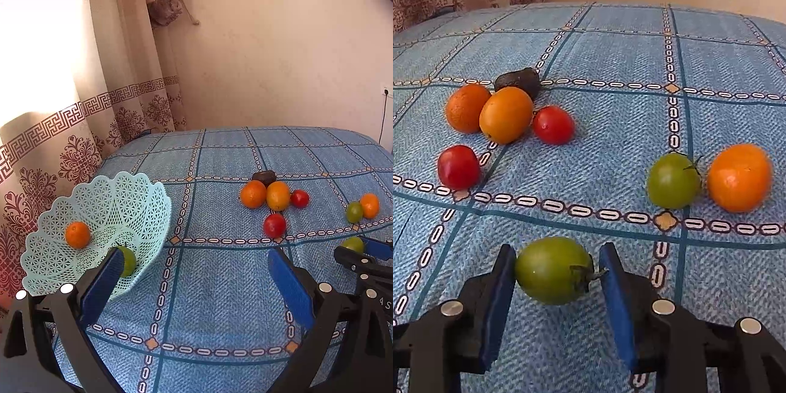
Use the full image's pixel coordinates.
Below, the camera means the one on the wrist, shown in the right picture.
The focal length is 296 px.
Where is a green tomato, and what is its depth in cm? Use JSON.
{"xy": [672, 181], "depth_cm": 13.9}
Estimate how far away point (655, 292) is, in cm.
8.4
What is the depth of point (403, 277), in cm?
14.6
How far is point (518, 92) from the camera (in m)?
0.197
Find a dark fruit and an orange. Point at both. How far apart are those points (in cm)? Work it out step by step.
Dark fruit: at (518, 80), depth ≈ 22.1 cm
Orange: at (739, 178), depth ≈ 12.9 cm
Offset across the image ≈ 14.4 cm
Depth offset = 22.1 − 12.9 = 9.2 cm
Distance = √(offset across the image² + depth offset²) = √(14.4² + 9.2²) = 17.1 cm
